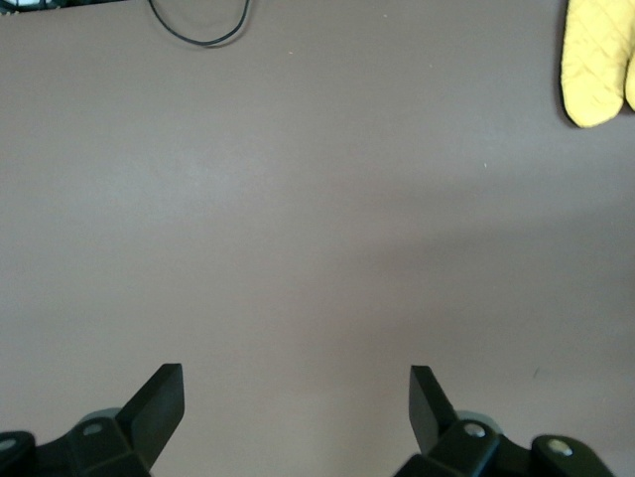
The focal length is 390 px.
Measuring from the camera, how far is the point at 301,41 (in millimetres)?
592

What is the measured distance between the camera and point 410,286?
0.653 metres

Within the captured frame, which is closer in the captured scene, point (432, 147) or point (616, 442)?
point (432, 147)

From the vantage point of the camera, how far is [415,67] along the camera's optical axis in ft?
1.972

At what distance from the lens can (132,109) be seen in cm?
60.3

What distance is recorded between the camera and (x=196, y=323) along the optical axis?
25.86 inches

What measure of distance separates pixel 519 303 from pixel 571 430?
26.9 cm

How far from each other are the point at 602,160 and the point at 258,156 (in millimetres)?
565

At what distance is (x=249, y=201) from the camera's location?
0.627m

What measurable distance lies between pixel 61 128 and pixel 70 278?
244mm

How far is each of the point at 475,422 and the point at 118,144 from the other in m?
0.657

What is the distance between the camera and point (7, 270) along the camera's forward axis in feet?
2.090

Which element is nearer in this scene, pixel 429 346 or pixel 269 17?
pixel 269 17

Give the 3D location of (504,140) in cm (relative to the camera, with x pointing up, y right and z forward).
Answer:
(16.6, 29.8, 62.0)

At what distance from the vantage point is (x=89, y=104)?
60.1cm

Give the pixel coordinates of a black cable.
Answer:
[202,43]

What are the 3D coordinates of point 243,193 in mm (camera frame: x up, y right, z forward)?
(80, -125, 625)

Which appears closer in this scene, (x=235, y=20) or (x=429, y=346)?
(x=235, y=20)
